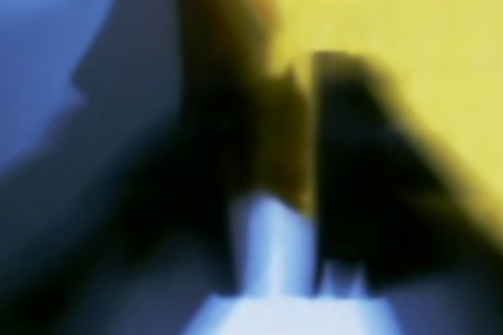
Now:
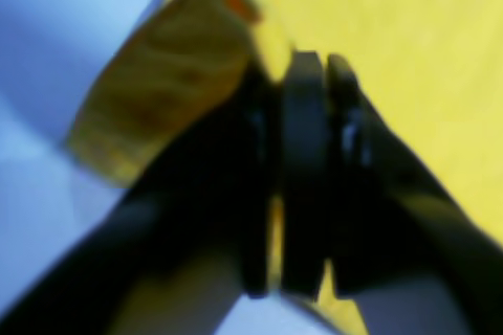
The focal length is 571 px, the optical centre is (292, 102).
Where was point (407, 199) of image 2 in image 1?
on the gripper
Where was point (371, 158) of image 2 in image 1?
on the gripper
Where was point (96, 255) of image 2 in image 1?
on the gripper
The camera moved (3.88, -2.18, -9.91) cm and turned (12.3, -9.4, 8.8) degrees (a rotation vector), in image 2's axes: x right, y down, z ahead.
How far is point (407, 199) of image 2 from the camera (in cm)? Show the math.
In image 1: it moves with the camera, so can't triangulate
Estimated depth ~ 7.8 cm
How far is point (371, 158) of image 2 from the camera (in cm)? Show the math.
In image 1: it moves with the camera, so can't triangulate
Estimated depth ~ 8.7 cm
